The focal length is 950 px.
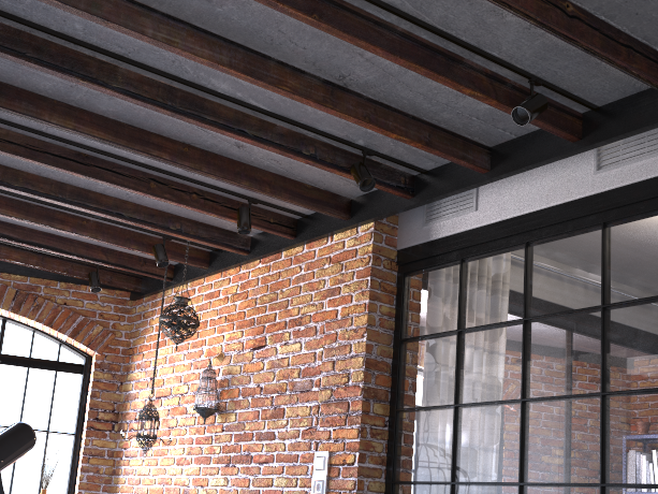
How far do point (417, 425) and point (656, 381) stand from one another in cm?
138

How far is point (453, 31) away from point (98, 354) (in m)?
4.61

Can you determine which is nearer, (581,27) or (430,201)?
(581,27)

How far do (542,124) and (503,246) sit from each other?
828mm

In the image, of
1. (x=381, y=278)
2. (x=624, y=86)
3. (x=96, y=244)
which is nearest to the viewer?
(x=624, y=86)

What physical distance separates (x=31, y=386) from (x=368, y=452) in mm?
40946

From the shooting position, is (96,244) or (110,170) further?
(96,244)

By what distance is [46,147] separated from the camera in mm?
4840

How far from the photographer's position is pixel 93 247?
6571mm

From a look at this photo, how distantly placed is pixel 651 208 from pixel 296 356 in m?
2.24

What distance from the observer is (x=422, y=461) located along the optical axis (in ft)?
15.7

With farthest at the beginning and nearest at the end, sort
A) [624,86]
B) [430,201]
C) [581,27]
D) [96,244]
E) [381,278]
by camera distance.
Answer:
[96,244] > [381,278] > [430,201] > [624,86] > [581,27]

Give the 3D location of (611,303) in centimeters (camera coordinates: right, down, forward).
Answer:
(119, 24, 411)

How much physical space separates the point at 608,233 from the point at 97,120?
2373 millimetres

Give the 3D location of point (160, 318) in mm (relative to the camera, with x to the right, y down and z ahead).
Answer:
(-1072, 453, 5986)

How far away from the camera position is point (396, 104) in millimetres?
4208

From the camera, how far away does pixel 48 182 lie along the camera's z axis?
536 centimetres

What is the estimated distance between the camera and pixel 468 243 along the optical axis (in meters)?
4.86

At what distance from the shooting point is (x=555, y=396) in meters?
4.21

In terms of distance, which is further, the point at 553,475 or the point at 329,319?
the point at 329,319

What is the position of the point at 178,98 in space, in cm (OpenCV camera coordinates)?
(-66, -65, 416)

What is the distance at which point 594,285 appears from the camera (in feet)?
13.8

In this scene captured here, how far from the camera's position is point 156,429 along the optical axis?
618 cm
